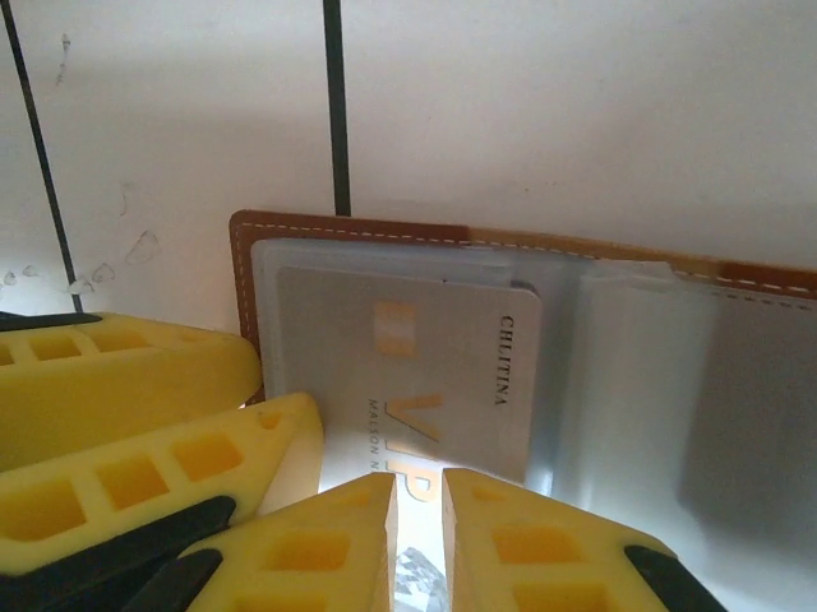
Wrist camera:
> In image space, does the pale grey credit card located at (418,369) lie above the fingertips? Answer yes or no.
Yes.
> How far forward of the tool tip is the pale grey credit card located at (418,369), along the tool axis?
Approximately 1.5 cm.
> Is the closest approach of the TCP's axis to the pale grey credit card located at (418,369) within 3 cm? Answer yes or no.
Yes.
